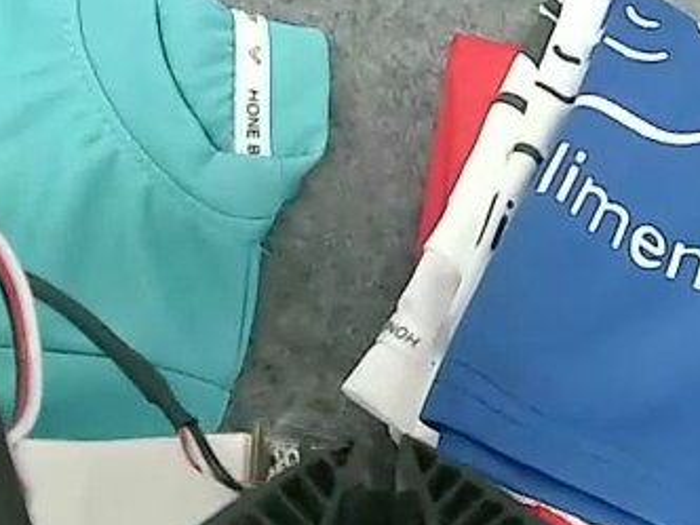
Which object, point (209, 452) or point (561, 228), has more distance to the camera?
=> point (561, 228)
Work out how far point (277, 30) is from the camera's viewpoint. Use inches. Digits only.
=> 11.8
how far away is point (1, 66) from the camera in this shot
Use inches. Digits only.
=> 11.1
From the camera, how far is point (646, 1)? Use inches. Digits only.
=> 12.1
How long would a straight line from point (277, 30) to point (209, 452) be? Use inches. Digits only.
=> 6.5
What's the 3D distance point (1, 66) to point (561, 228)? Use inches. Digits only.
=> 6.5
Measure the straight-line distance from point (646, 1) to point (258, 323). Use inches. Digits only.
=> 6.4
